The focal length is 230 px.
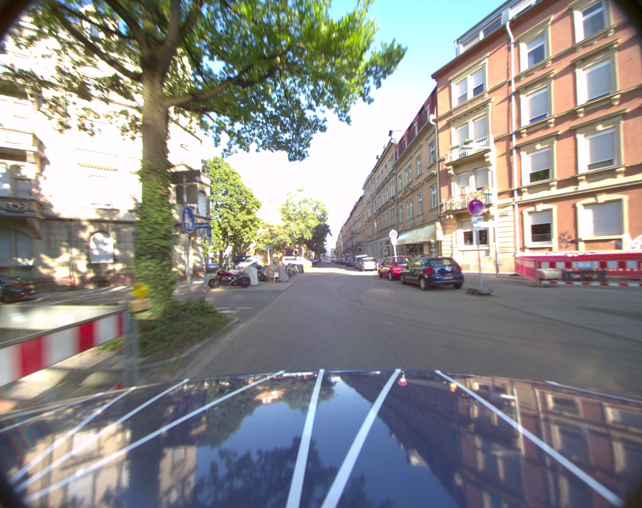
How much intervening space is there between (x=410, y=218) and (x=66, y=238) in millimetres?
27220

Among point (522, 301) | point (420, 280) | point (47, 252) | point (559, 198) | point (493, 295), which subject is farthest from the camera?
point (47, 252)

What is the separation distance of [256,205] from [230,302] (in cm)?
2414

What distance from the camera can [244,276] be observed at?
44.3 ft

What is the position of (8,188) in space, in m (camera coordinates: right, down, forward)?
(-17.80, -3.83, 12.80)

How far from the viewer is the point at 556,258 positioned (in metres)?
12.5

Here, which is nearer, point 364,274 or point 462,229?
point 462,229

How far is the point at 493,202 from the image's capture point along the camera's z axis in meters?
14.0

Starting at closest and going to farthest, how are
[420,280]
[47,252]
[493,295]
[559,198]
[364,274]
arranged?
[493,295] → [420,280] → [559,198] → [47,252] → [364,274]

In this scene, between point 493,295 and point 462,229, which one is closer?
point 493,295

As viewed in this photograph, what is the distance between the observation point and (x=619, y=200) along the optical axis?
10704mm

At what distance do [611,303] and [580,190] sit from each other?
852 cm

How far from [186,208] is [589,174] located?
1824cm

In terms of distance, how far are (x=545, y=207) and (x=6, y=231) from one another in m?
30.5

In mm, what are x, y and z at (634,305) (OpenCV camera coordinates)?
(8664, 1364, 6249)

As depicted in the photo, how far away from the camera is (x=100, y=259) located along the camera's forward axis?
591 inches

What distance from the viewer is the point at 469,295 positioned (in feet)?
27.2

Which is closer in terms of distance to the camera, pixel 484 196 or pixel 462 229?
pixel 484 196

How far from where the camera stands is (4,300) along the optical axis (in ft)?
34.5

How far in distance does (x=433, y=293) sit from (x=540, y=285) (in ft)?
17.1

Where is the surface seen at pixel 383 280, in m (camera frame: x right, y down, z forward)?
(4.31, 1.70, 15.84)

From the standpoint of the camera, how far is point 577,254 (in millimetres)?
11819

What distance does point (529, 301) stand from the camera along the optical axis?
7.29 meters
